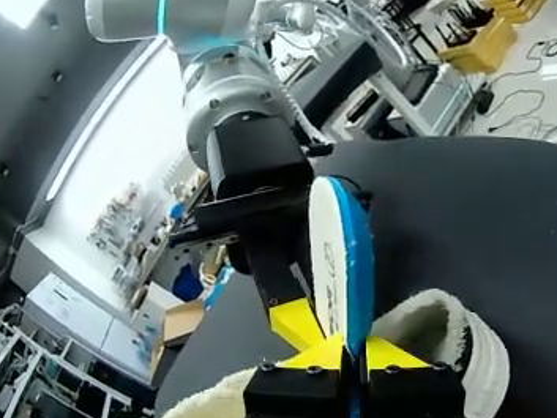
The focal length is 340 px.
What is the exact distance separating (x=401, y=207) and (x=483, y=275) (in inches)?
5.25

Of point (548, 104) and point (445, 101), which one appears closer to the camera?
point (548, 104)

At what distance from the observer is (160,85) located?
13.979 feet

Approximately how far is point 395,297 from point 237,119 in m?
0.182

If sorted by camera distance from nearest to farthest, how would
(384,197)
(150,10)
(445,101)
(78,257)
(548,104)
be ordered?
(150,10) < (384,197) < (548,104) < (445,101) < (78,257)

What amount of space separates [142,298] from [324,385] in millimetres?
3775

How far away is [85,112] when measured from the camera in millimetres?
3893

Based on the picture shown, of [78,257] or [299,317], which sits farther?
[78,257]

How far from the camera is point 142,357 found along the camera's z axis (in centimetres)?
357.2

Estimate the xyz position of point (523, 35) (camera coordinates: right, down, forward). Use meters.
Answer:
(1.561, -1.219, 1.572)

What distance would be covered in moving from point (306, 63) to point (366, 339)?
12.788 ft

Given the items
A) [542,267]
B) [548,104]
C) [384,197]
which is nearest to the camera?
[542,267]

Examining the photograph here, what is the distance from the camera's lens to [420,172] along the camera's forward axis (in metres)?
0.311

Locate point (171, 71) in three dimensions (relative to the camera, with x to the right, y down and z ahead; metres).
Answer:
(-1.589, -1.883, 4.260)

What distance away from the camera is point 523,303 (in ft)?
0.471

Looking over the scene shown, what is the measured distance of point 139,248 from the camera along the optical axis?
4573 mm

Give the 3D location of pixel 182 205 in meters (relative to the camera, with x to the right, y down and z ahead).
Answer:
(-1.279, -0.044, 4.287)

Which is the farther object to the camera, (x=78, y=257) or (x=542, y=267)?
(x=78, y=257)

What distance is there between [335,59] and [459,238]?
1420 mm

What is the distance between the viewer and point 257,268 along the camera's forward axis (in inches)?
7.08

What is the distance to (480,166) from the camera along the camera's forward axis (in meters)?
0.239

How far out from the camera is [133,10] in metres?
0.218

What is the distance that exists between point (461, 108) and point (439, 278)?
5.515 feet
